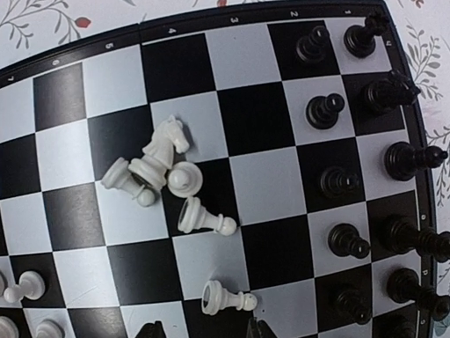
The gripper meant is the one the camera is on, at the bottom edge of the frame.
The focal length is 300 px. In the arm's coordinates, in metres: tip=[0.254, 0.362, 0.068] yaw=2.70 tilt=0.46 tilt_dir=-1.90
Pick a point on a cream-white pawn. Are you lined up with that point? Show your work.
Cream-white pawn: pixel (195, 217)
Spot straight below the gripper: (207, 305)
Error right in the picture ≈ -0.005 m
Error up in the picture ≈ 0.038 m
Picture right, in the arm's axes = (cos(yaw), sin(yaw)) = (cos(2.70), sin(2.70)) = (-0.904, 0.427)
Picture up, in the arm's axes = (-sin(yaw), cos(yaw)) = (-0.427, -0.904)
Move = error right × picture right + error up × picture up = -0.005 × (-0.904, 0.427) + 0.038 × (-0.427, -0.904) = (-0.012, -0.036) m
Goal = tip + move = (0.254, 0.362) + (-0.012, -0.036) = (0.242, 0.326) m
Length of the move = √((-0.012)² + (-0.036)²) = 0.038 m
Lined up (within 0.02 m)? 0.038 ≥ 0.02, so no
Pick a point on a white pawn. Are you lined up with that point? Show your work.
White pawn: pixel (217, 297)
Spot straight below the gripper: (207, 305)
Error right in the picture ≈ 0.004 m
Error up in the picture ≈ 0.003 m
Picture right, in the arm's axes = (cos(yaw), sin(yaw)) = (cos(2.70), sin(2.70)) = (-0.904, 0.427)
Picture up, in the arm's axes = (-sin(yaw), cos(yaw)) = (-0.427, -0.904)
Move = error right × picture right + error up × picture up = 0.004 × (-0.904, 0.427) + 0.003 × (-0.427, -0.904) = (-0.005, -0.001) m
Goal = tip + move = (0.254, 0.362) + (-0.005, -0.001) = (0.249, 0.361) m
Length of the move = √((-0.005)² + (-0.001)²) = 0.005 m
Lined up (within 0.02 m)? 0.005 < 0.02, so yes
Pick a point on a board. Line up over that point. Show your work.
Board: pixel (80, 106)
Spot straight below the gripper: (207, 305)
Error right in the picture ≈ -0.062 m
Error up in the picture ≈ 0.091 m
Picture right, in the arm's axes = (cos(yaw), sin(yaw)) = (cos(2.70), sin(2.70)) = (-0.904, 0.427)
Picture up, in the arm's axes = (-sin(yaw), cos(yaw)) = (-0.427, -0.904)
Move = error right × picture right + error up × picture up = -0.062 × (-0.904, 0.427) + 0.091 × (-0.427, -0.904) = (0.017, -0.109) m
Goal = tip + move = (0.254, 0.362) + (0.017, -0.109) = (0.271, 0.253) m
Length of the move = √(0.017² + (-0.109)²) = 0.110 m
Lined up to begin with (within 0.02 m)? 0.110 ≥ 0.02, so no
